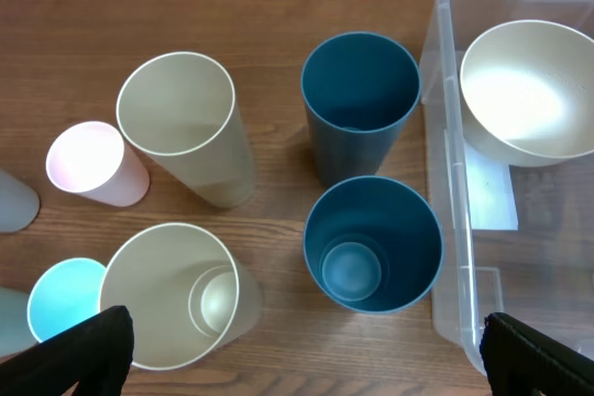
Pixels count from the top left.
| distance, fingertips to the light blue cup at (x=63, y=301) | 34 cm |
| side offset the pink cup at (x=95, y=168) | 22 cm to the left |
| the pink cup at (x=95, y=168) z-depth | 37 cm |
